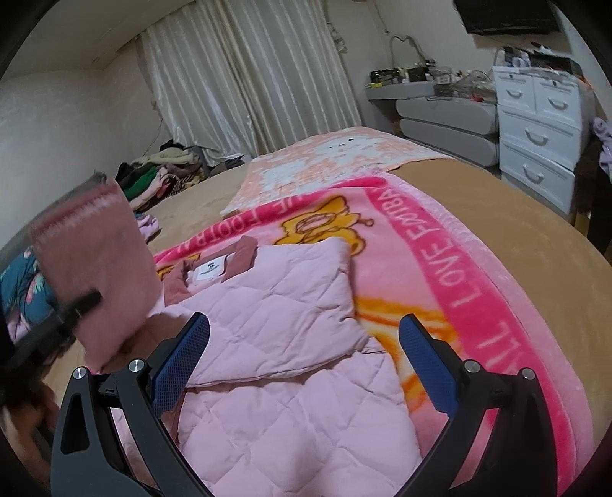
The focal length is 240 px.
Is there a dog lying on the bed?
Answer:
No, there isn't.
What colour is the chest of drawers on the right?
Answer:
The chest of drawers is white.
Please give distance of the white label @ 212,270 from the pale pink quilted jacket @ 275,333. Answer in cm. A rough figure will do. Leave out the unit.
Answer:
27
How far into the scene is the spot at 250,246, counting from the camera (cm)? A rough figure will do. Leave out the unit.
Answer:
46
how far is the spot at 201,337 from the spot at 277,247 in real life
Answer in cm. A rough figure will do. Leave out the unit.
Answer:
34
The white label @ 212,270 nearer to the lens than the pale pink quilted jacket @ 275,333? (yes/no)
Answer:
no
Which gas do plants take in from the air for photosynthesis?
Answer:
Carbon dioxide
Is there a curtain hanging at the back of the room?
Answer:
Yes, a long curtain hangs at the back of the room.
